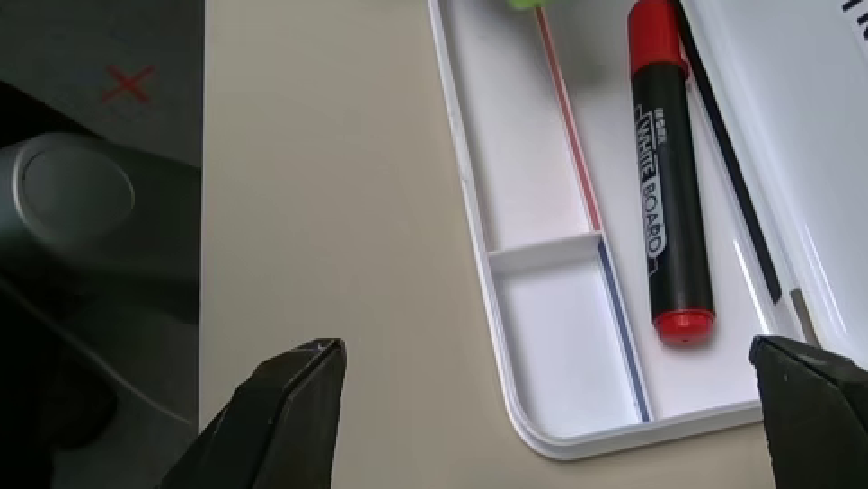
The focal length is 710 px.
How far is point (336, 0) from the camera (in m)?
0.28
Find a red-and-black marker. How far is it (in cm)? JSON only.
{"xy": [667, 166], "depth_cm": 21.9}
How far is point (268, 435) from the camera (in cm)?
9.5
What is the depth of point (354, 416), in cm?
22.3
